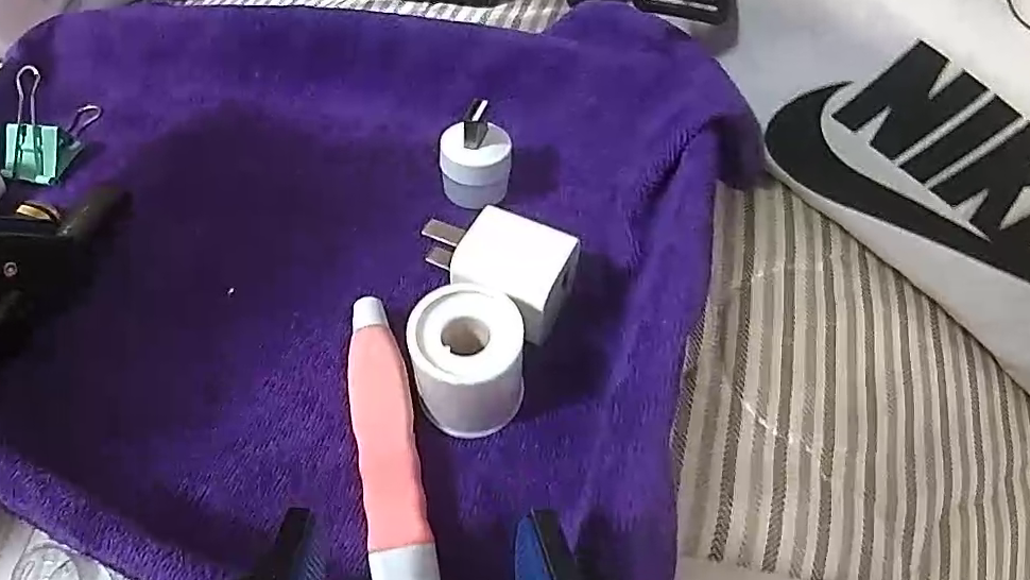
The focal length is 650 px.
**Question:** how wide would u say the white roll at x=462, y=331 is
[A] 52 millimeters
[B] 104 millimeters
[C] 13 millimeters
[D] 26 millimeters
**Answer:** [D]

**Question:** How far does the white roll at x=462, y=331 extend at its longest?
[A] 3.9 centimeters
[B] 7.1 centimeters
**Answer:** [A]

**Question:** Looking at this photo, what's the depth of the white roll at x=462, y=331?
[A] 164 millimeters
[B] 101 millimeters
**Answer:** [A]

